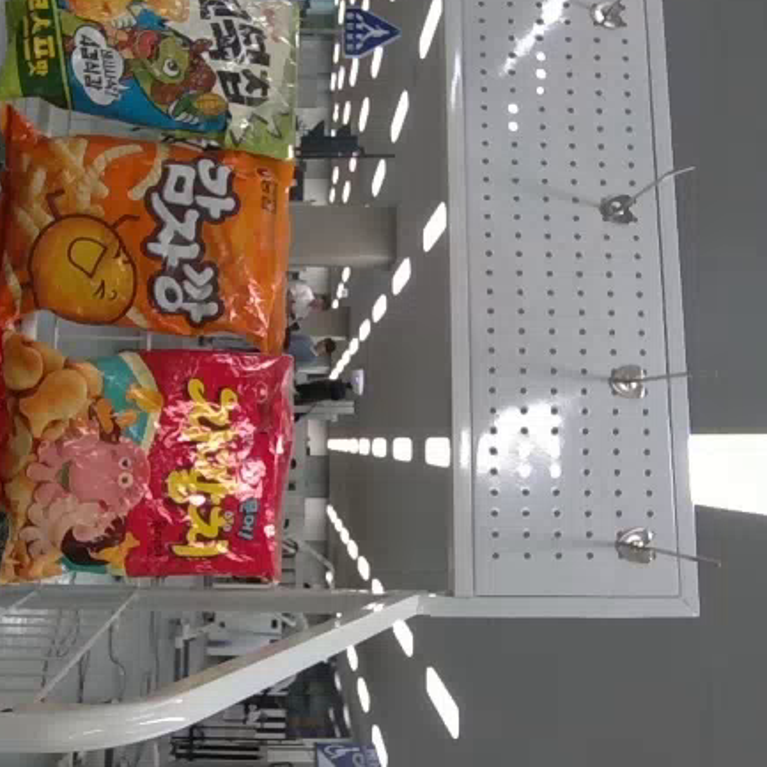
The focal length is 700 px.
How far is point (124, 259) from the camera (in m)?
0.514
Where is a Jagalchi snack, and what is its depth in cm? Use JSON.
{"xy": [130, 464], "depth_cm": 49.1}
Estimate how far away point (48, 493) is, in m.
0.471
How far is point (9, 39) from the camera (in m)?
0.498
